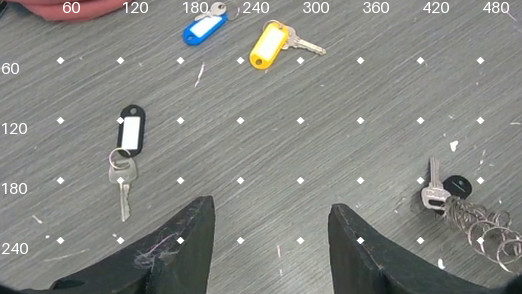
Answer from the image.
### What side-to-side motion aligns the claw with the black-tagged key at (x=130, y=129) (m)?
Left: 0.13 m

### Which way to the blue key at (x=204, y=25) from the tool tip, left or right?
Left

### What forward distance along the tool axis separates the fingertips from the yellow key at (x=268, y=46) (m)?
0.24 m

